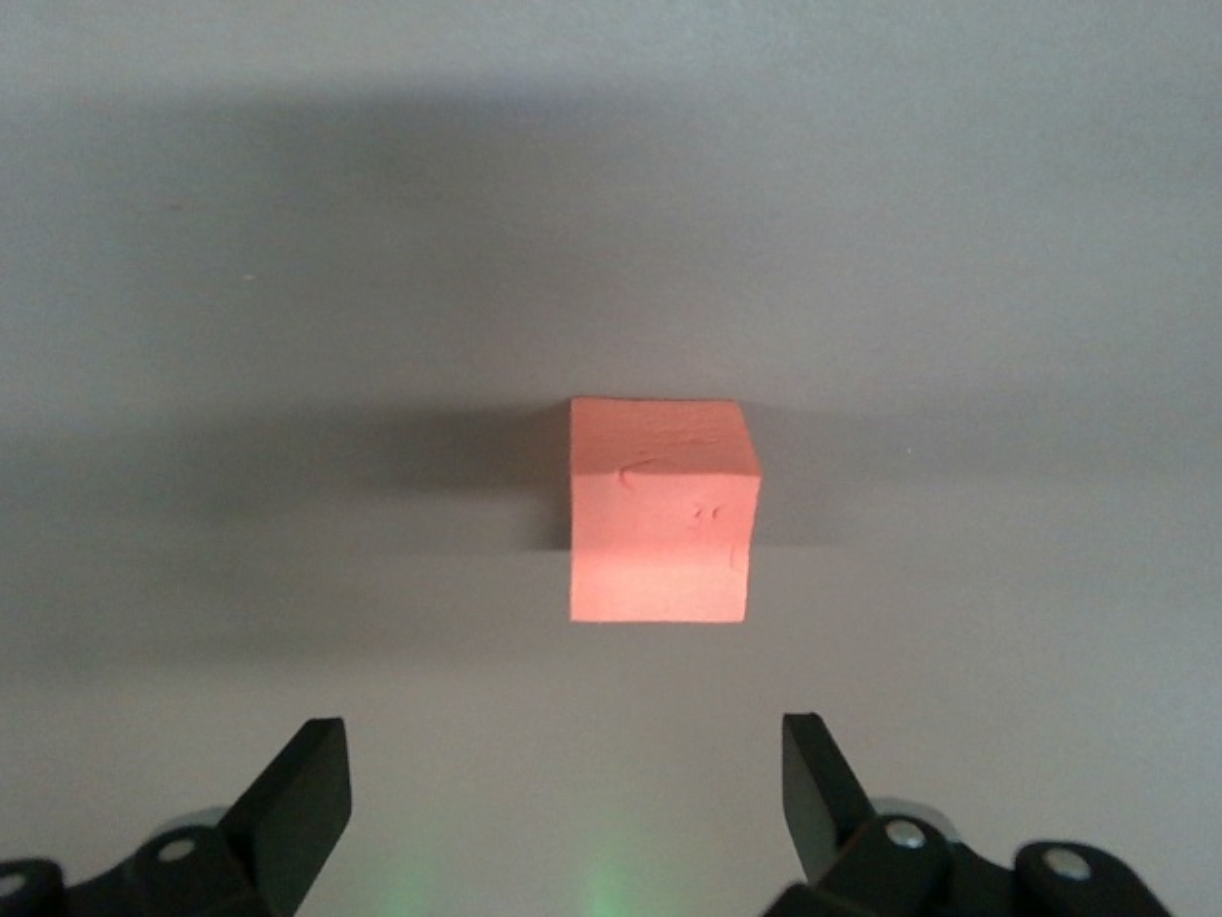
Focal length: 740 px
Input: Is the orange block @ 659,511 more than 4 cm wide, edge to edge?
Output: yep
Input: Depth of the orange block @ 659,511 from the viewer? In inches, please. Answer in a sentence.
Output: The orange block @ 659,511 is at a depth of 9.5 in.
